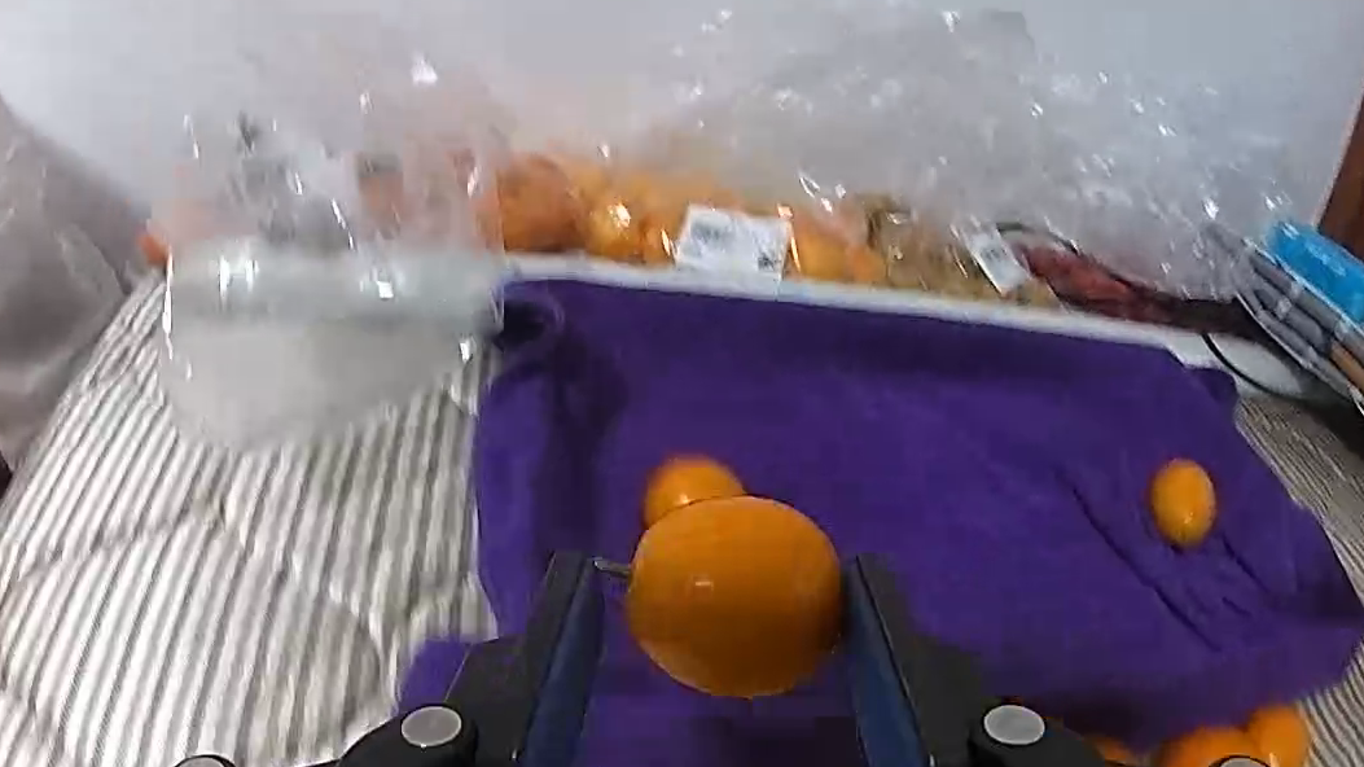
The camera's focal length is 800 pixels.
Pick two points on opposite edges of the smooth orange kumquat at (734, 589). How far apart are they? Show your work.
Actual size ~ 3.1 cm
Edge pixels: (734, 496), (734, 697)
Size in pixels = 697 - 496 = 201 px
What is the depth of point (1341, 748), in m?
0.226
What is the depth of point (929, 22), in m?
0.468
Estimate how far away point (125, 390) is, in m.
0.280
